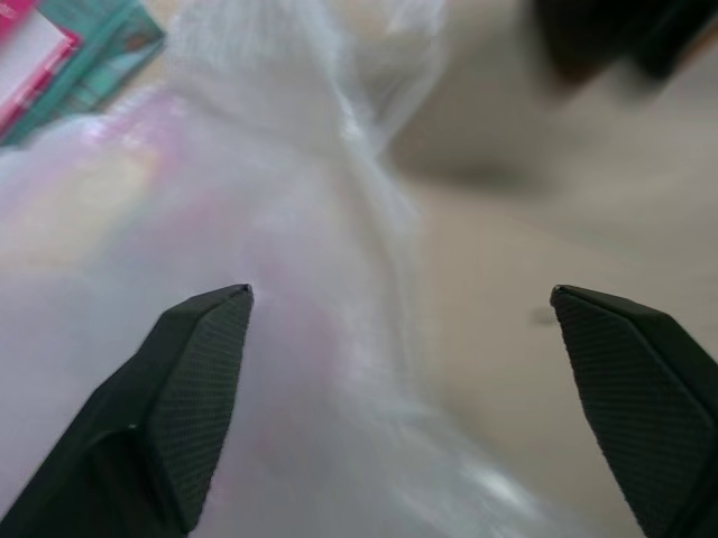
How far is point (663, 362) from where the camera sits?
6.5 centimetres

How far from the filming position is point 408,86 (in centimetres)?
20.2

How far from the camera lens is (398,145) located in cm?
19.2

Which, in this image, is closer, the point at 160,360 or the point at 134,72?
the point at 160,360

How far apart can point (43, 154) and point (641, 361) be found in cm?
32.4

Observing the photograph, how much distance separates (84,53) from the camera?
26.5 cm

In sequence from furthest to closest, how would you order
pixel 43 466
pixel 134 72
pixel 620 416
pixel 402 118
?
1. pixel 134 72
2. pixel 402 118
3. pixel 620 416
4. pixel 43 466

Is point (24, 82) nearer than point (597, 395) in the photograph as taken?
No

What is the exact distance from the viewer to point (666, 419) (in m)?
0.064

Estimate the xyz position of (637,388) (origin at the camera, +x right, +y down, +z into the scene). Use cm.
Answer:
(4.5, 1.9, 7.0)

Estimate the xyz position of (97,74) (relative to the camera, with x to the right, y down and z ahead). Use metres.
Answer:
(-0.162, -0.122, 0.270)

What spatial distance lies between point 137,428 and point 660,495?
0.246 feet

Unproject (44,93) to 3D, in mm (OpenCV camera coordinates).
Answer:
(-187, -107, 260)

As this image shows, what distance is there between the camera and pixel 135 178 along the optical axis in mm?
249

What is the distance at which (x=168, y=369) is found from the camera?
0.063 metres

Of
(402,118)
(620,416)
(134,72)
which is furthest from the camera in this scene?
(134,72)

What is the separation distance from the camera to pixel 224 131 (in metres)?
0.235

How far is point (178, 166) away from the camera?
240 mm

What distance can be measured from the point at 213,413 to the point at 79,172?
0.844ft

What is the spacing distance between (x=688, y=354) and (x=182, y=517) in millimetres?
79

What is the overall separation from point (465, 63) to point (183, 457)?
7.64 inches

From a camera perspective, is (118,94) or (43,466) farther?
(118,94)

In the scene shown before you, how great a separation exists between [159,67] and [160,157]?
0.239ft
